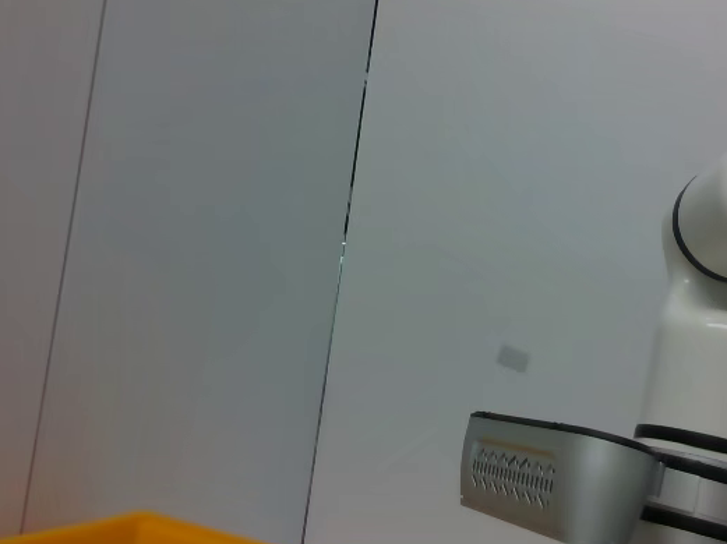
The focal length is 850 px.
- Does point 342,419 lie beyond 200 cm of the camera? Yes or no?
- No.
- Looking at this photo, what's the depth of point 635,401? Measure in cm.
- Approx. 80.9 cm.
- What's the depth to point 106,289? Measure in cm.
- Approx. 58.7 cm.
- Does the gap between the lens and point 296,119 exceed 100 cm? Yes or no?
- No.
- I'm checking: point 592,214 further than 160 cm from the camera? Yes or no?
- No.
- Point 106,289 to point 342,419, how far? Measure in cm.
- Approx. 37.9 cm.
